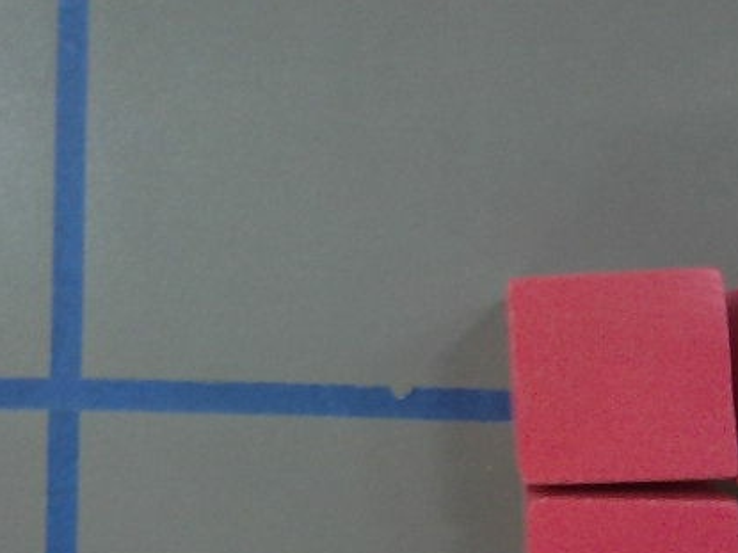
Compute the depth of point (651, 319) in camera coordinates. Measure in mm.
About 193 millimeters.
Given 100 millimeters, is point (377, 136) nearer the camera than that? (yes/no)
No
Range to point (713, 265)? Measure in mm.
The camera is 238 millimeters from point (713, 265).
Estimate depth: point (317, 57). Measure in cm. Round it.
The camera is 26 centimeters from point (317, 57).
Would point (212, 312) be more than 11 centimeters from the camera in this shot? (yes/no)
Yes
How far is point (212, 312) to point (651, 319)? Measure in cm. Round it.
About 13 centimeters, straight-line.
